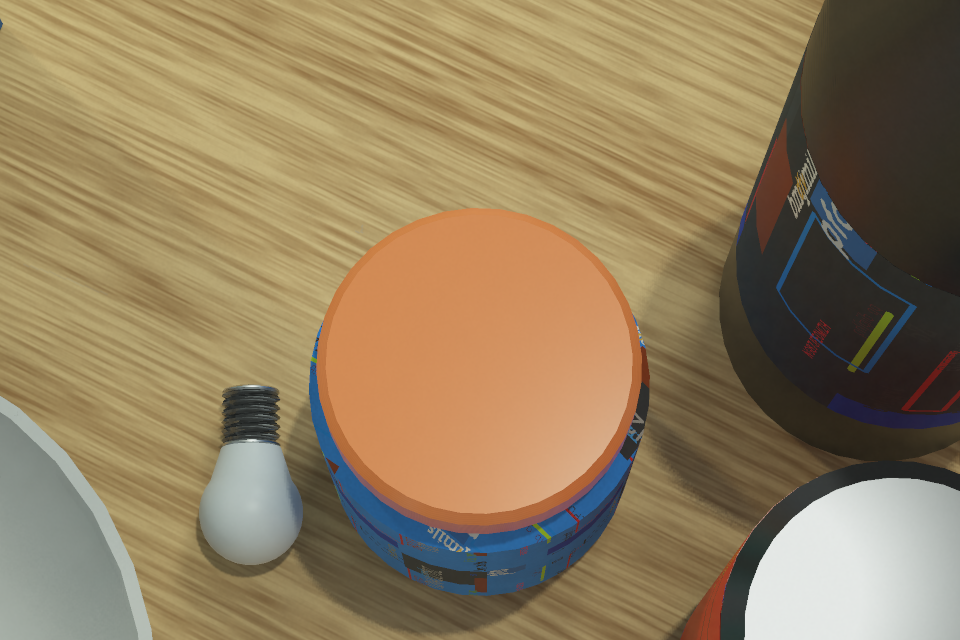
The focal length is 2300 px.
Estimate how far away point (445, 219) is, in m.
0.47
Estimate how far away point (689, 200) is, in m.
0.57
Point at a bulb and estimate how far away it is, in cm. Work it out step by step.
Pixel: (250, 482)
Opposite edges: (251, 384), (251, 564)
Span in the image = 564 - 384 = 180 px
True span ≈ 4.2 cm
Distance = focal length × true span / span in the image = 2300 × 4.2 / 180 = 53.7 cm
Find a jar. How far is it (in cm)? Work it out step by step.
Pixel: (479, 399)
Opposite edges: (323, 453), (644, 346)
Span in the image = √((644 - 323)² + (453 - 346)²) = 338 px
True span ≈ 7.0 cm
Distance = focal length × true span / span in the image = 2300 × 7.0 / 338 = 47.6 cm
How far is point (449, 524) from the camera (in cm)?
45.5
